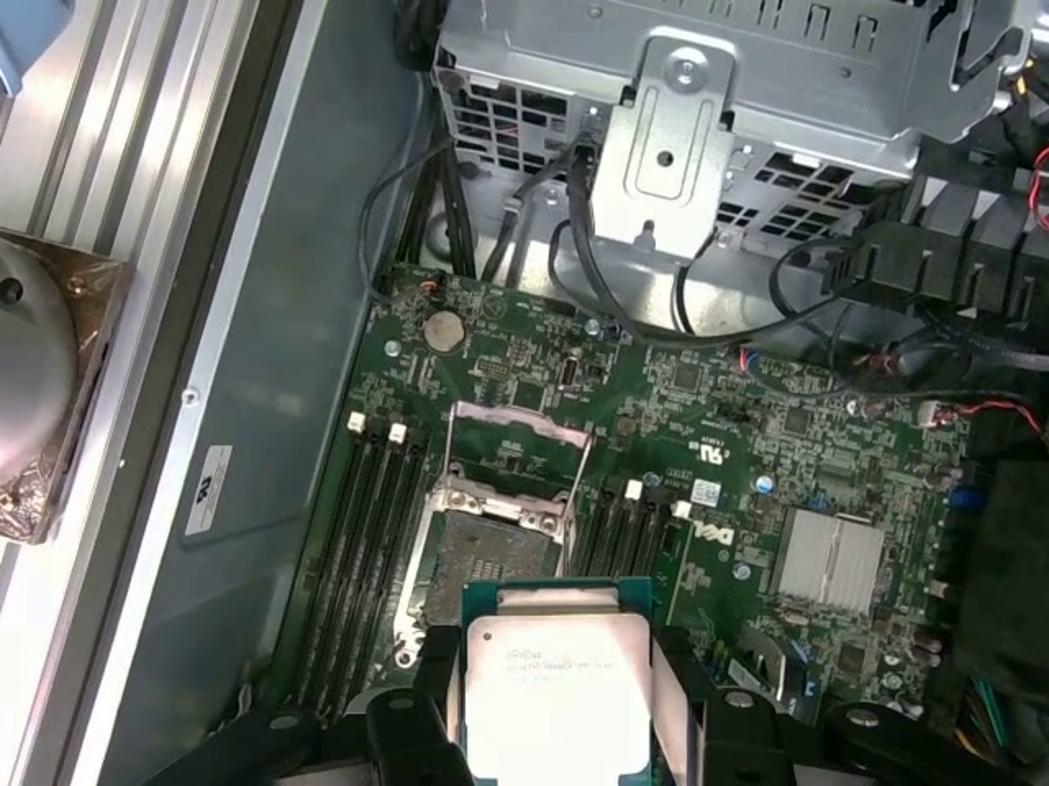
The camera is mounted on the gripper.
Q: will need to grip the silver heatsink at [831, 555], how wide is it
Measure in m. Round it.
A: around 0.05 metres
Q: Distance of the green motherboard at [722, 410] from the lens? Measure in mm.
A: around 322 millimetres
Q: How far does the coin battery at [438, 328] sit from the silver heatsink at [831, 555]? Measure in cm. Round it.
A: around 22 centimetres
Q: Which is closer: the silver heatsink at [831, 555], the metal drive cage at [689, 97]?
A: the metal drive cage
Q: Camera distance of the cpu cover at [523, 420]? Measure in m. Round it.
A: around 0.32 metres
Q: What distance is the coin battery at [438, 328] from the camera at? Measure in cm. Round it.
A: around 32 centimetres
